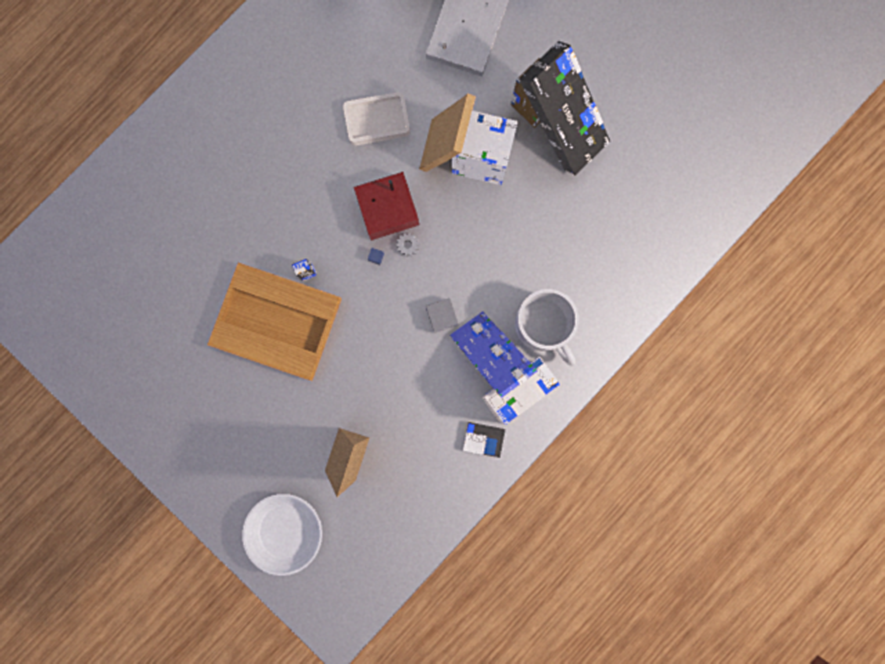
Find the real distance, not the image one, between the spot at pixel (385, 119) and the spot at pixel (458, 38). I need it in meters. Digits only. 0.166
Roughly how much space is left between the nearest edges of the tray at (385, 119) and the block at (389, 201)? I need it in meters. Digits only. 0.065
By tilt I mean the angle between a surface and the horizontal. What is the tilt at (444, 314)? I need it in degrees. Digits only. 0
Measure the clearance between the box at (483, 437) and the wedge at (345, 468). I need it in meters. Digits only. 0.137
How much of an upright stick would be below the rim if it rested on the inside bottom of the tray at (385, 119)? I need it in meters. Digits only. 0.011
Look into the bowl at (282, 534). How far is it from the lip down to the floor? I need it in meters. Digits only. 0.024
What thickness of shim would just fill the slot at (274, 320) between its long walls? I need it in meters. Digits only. 0.052
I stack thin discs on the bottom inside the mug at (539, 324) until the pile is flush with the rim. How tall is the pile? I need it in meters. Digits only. 0.065
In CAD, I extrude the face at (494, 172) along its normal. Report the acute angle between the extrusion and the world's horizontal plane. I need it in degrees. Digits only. 0
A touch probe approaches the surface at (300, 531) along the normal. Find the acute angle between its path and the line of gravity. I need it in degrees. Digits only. 0
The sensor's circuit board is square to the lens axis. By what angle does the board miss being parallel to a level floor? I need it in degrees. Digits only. 5
